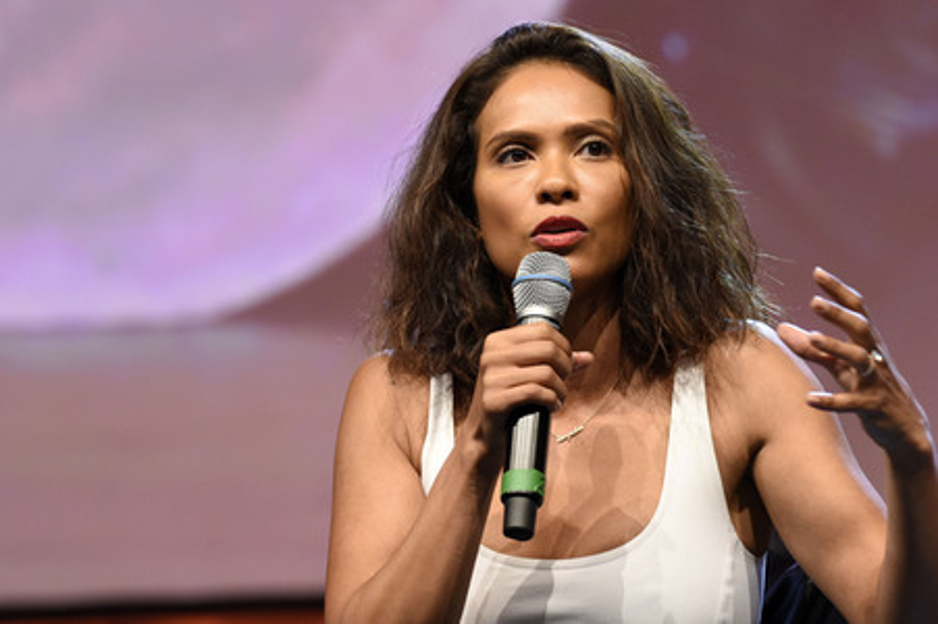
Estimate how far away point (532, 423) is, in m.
5.32
